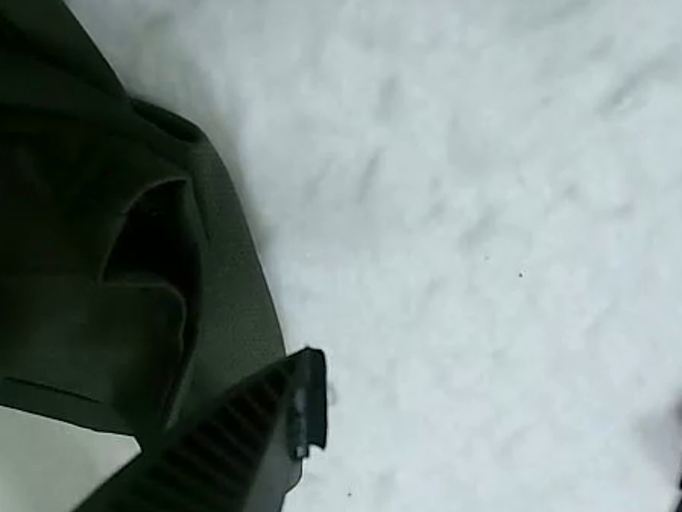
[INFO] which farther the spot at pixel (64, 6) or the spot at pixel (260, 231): The spot at pixel (260, 231)
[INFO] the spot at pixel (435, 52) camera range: 6.4 inches
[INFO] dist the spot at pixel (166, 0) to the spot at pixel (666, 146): 4.9 inches
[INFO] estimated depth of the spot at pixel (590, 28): 6.2 inches
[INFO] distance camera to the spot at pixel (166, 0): 6.4 inches
